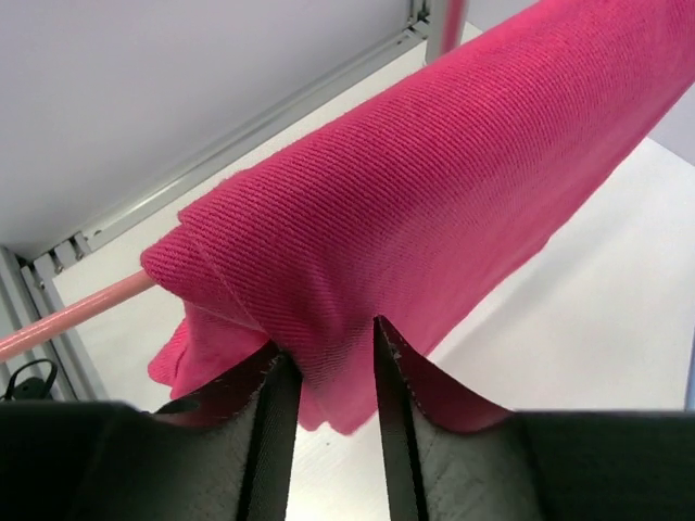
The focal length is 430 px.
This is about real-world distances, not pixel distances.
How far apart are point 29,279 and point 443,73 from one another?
0.606m

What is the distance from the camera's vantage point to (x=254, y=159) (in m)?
0.587

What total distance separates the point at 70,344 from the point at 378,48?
612mm

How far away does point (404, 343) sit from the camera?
0.369 ft

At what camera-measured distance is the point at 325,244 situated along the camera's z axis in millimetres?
113

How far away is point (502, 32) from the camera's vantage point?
14.7 cm

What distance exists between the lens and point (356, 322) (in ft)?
0.452

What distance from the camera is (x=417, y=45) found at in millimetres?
676

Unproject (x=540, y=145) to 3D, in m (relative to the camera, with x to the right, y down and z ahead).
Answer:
(0.064, -0.039, 0.141)

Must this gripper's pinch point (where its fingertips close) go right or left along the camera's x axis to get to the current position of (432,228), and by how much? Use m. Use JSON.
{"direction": "right", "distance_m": 0.030}

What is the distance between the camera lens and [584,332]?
0.440 metres

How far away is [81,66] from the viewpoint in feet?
1.534

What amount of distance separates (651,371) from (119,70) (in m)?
0.665

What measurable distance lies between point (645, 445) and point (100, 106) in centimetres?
61.2

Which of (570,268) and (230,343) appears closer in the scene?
(230,343)

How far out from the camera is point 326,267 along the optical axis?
0.116 meters

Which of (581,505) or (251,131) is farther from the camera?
(251,131)

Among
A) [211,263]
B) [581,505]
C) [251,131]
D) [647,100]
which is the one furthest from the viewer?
[251,131]

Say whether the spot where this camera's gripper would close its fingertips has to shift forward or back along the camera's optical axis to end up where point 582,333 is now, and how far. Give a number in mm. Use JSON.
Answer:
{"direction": "forward", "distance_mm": 291}

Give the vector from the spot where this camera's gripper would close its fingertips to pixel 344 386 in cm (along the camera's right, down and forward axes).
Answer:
(0.3, 2.5, 0.8)

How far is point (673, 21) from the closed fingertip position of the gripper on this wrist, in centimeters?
16.6

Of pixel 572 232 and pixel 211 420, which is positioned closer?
pixel 211 420

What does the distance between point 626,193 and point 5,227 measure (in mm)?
776

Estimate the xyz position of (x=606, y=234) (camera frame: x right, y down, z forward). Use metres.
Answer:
(0.299, -0.034, 0.486)

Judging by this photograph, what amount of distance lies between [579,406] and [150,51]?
61.1 cm

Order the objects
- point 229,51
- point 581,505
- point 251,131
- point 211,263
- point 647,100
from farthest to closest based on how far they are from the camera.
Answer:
1. point 251,131
2. point 229,51
3. point 647,100
4. point 211,263
5. point 581,505

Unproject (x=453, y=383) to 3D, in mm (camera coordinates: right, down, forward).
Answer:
(22, 25, 88)
